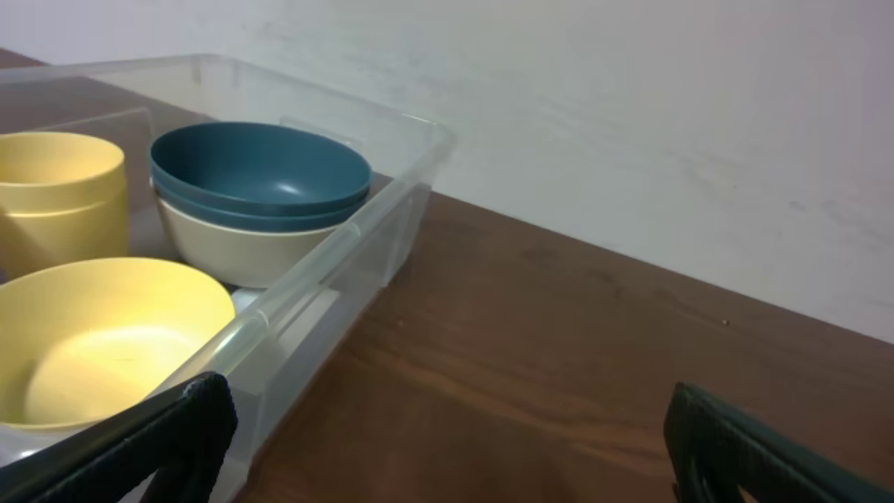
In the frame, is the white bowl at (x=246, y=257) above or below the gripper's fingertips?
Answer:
above
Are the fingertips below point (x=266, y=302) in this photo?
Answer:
yes
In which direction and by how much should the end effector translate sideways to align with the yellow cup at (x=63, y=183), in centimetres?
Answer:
left 20.8 cm
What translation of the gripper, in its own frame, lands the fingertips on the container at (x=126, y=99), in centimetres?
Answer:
left 25.8 cm; up 3.1 cm; forward 30.7 cm
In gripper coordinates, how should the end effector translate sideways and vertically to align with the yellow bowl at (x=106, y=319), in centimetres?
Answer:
left 19.7 cm; down 7.4 cm
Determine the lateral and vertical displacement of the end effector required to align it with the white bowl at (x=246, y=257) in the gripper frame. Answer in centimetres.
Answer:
left 14.1 cm; down 6.7 cm
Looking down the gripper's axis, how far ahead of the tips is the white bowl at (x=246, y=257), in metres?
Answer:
0.217 m
